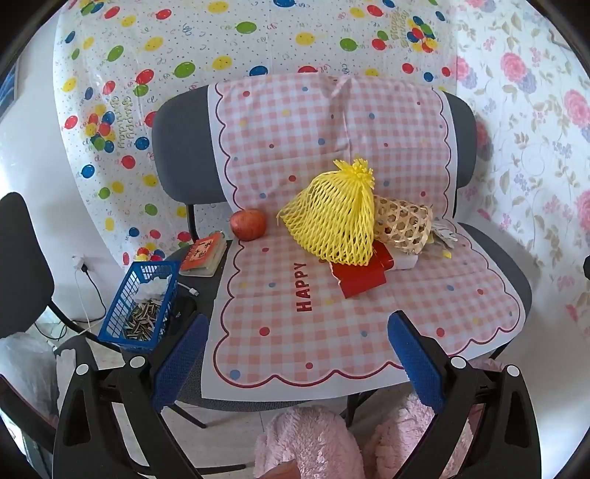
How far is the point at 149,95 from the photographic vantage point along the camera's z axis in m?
0.369

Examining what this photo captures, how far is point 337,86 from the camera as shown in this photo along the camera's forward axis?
382 millimetres

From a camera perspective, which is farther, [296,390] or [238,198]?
[238,198]

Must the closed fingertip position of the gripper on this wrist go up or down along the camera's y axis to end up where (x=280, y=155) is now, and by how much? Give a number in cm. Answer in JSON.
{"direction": "up", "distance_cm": 22.7}

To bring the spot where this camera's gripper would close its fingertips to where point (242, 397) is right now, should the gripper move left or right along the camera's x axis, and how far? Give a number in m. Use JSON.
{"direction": "left", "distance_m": 0.067}

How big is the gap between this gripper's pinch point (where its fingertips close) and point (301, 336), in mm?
184

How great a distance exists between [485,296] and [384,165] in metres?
0.350

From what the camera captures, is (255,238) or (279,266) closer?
(279,266)

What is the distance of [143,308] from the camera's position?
11.41 inches

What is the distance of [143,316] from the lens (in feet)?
0.921

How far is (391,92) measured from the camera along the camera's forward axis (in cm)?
38.9

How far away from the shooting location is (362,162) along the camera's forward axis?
0.914 feet

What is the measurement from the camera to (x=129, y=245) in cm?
60.8

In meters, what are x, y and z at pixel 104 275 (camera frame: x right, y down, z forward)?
(-0.752, 0.096, 0.653)

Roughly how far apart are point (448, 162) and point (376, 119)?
0.733 ft

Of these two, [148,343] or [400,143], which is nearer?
[148,343]

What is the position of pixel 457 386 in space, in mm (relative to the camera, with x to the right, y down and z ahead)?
(53, 44, 50)

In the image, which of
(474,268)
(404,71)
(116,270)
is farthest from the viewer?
(116,270)

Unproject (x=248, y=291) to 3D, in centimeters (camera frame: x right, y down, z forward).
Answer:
(-8.1, 6.8, 37.3)

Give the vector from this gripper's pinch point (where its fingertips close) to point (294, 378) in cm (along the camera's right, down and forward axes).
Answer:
(-0.2, 12.3, 12.1)

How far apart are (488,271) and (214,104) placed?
0.676 m

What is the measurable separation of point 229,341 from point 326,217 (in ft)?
0.754

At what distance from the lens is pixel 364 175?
0.274 meters

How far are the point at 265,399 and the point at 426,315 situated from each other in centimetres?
25.9

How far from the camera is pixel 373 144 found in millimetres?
432

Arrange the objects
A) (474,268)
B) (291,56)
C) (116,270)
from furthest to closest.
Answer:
(116,270) > (291,56) > (474,268)

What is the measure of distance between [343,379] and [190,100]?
583mm
